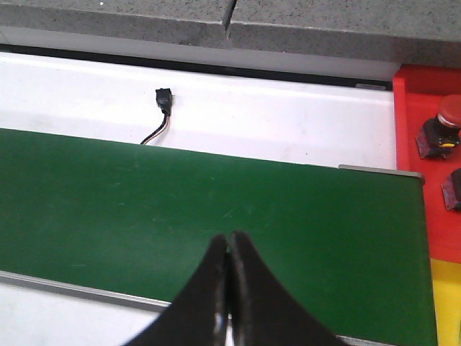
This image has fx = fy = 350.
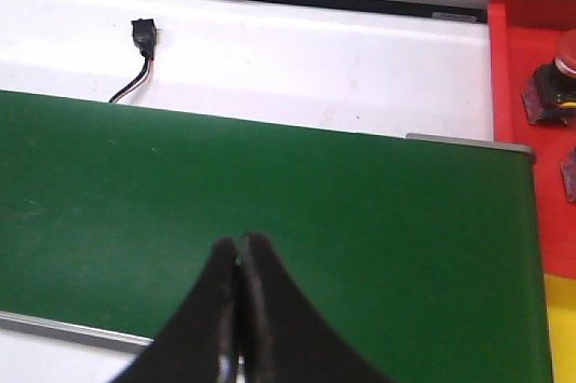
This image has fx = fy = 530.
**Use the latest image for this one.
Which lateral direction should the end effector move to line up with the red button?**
right

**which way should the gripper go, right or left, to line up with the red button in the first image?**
right

